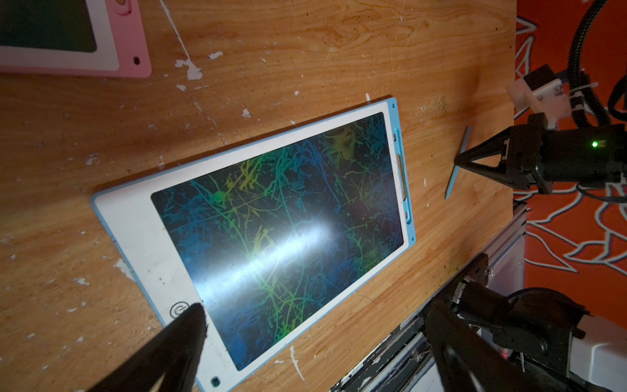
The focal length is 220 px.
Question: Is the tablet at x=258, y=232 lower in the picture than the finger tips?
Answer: no

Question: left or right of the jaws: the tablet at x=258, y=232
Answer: left

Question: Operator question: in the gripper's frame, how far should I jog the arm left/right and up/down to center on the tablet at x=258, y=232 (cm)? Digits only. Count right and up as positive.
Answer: -5.1, -3.1

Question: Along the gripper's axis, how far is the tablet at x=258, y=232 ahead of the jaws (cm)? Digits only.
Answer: 9.8

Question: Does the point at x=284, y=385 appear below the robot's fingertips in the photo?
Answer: yes

